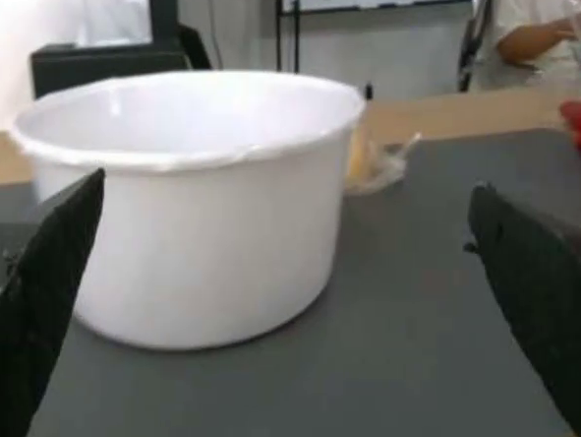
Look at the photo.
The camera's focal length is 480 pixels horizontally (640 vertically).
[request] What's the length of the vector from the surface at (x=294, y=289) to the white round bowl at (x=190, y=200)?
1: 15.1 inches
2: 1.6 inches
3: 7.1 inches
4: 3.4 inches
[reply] 4: 3.4 inches
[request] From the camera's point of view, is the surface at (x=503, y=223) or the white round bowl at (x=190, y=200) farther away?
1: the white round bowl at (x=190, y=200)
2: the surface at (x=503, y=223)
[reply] 1: the white round bowl at (x=190, y=200)
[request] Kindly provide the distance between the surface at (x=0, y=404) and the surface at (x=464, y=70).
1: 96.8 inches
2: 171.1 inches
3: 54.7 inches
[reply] 1: 96.8 inches
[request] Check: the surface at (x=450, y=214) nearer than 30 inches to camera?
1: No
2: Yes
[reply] 2: Yes
